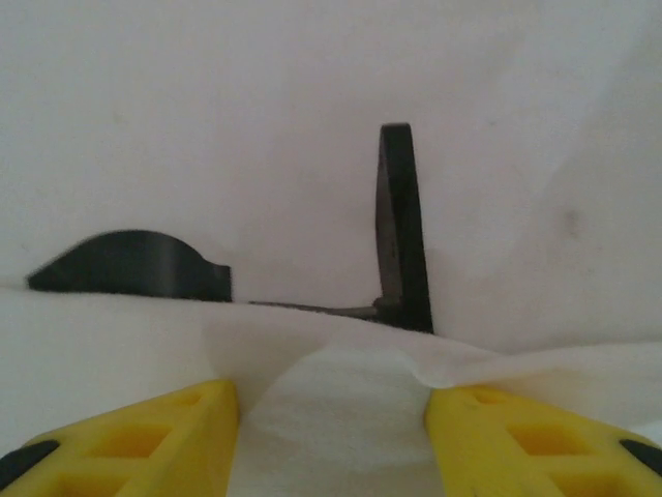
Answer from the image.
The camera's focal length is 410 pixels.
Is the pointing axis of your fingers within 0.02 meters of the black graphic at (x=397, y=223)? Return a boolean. False
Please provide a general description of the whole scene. The view is filled by pale, whitish cloth with a fold running across its lower part. Dark shapes are visible just above the fold, which appears to cut them off along their lower edges. Two yellow gripper fingers extend into view from the bottom left and bottom right corners.
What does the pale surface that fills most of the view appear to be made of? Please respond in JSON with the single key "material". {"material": "fabric"}
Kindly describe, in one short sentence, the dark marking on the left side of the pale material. It is a solid black shape with a curved upper edge and a pointed left end.
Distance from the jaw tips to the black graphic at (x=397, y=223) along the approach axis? Roughly 0.009 meters.
